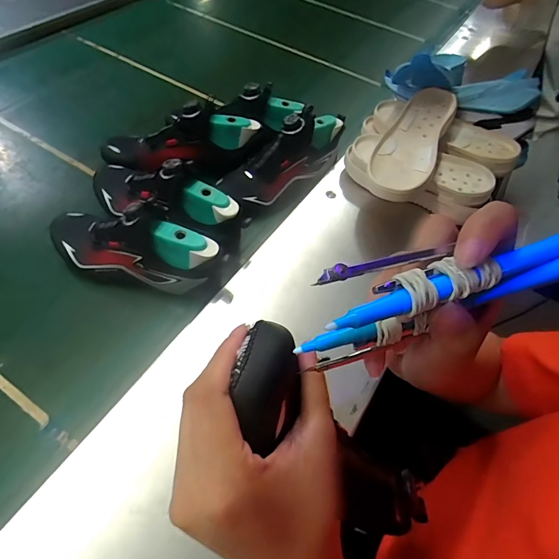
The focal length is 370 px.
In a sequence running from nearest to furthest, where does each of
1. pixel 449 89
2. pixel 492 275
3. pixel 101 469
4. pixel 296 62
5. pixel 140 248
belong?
pixel 492 275
pixel 101 469
pixel 140 248
pixel 449 89
pixel 296 62

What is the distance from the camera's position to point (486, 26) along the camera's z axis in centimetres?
105.7

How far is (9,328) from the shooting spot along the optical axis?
47.2 centimetres

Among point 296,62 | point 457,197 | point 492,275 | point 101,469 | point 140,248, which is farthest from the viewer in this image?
point 296,62

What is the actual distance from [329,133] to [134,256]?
385 mm

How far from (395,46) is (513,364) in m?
1.081

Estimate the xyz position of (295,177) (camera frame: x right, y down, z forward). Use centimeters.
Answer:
(2.7, -17.1, 62.9)

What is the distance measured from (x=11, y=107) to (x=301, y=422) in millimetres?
865

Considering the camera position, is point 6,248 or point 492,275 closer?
point 492,275

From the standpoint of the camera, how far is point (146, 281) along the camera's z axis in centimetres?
50.6

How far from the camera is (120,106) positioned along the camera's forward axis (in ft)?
2.489

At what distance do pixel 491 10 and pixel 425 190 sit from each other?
2.522ft

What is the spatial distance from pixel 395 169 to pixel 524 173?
1.351 ft

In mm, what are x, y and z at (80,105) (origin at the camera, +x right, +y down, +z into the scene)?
(-404, -353, 759)

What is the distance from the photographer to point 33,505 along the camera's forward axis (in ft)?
1.173

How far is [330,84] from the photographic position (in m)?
0.969

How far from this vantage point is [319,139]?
0.625 m

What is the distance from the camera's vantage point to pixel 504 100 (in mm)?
606

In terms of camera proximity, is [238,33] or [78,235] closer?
[78,235]

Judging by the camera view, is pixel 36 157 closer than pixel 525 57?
Yes

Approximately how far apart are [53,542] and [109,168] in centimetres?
49.6

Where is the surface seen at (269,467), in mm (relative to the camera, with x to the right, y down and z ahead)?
(-5, 83, 164)

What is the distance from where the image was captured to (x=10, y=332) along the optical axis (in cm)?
46.9
